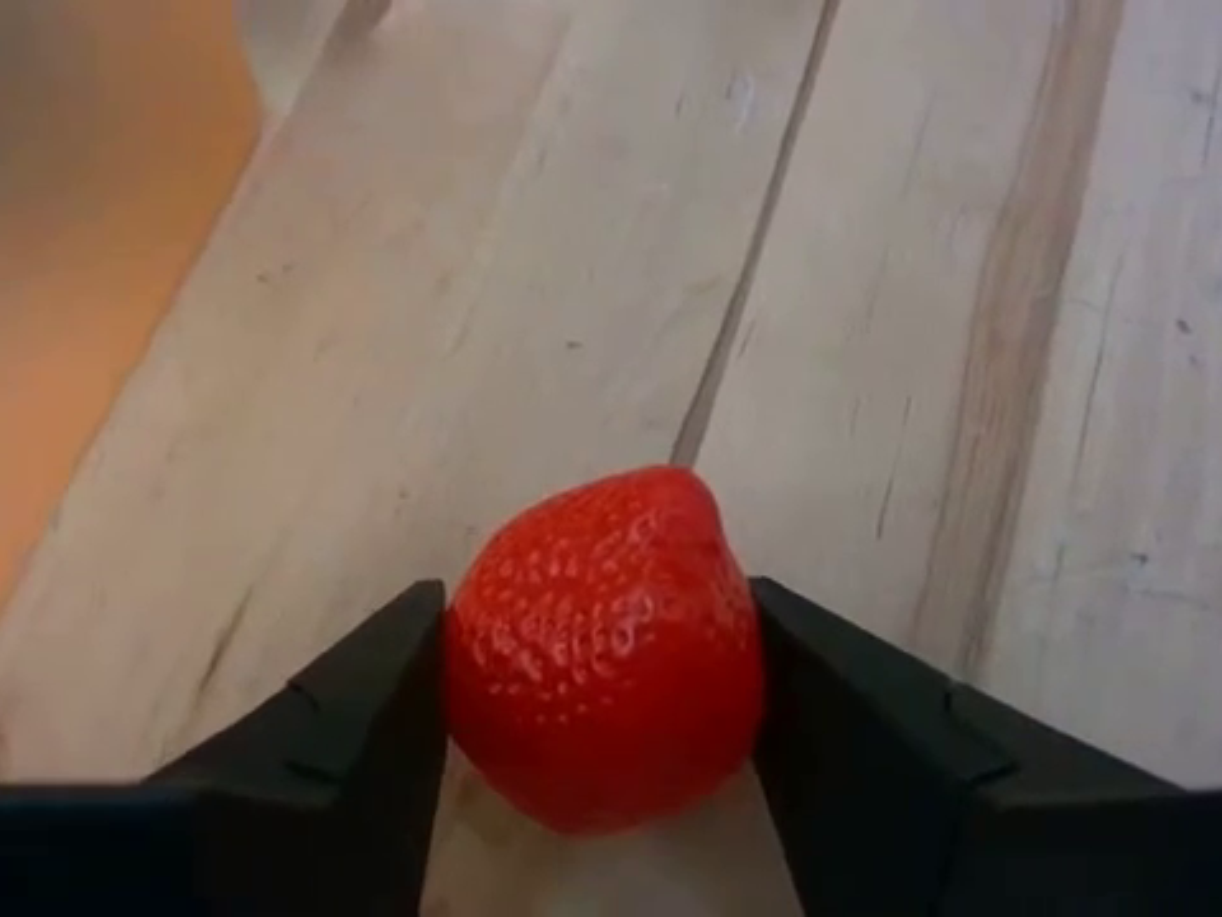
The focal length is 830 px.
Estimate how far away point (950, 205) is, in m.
0.13
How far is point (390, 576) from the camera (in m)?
0.12
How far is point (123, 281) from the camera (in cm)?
12.5
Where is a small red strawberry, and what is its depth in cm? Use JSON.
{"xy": [604, 676], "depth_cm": 7.8}
